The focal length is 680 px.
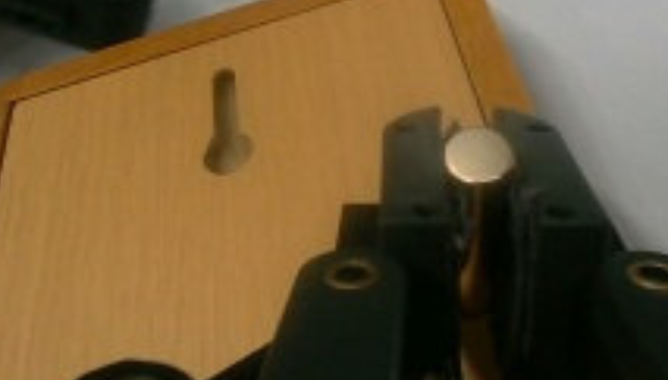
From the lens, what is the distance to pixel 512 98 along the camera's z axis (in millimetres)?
110

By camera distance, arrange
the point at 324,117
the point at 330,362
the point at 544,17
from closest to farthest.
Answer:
the point at 330,362 → the point at 324,117 → the point at 544,17

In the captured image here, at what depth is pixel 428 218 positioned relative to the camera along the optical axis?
79 mm

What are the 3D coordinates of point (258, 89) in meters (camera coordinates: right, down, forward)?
(-0.015, -0.020, 0.136)

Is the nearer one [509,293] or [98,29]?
[509,293]

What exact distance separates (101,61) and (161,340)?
0.287 ft

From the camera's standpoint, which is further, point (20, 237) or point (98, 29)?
point (98, 29)

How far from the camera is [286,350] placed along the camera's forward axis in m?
0.063

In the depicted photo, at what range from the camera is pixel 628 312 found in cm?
6.4

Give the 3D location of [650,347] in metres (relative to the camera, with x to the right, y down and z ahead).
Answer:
(0.028, 0.014, 0.059)

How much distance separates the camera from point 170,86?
147 millimetres

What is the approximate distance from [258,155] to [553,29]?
91 millimetres

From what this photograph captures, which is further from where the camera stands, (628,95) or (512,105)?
(628,95)

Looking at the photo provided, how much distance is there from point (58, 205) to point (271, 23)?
2.29 inches

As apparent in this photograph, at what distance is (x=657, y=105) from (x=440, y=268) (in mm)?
97

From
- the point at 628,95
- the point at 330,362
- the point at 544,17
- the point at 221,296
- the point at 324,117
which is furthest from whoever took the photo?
the point at 544,17

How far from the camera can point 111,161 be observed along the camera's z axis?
0.136 metres

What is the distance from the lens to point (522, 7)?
0.177 m

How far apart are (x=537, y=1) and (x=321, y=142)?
9.1 centimetres

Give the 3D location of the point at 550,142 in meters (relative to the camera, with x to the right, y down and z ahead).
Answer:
(0.029, -0.006, 0.088)

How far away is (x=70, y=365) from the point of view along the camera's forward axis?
0.102 meters

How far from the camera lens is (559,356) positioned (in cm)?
7.7

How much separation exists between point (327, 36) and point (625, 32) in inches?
3.01
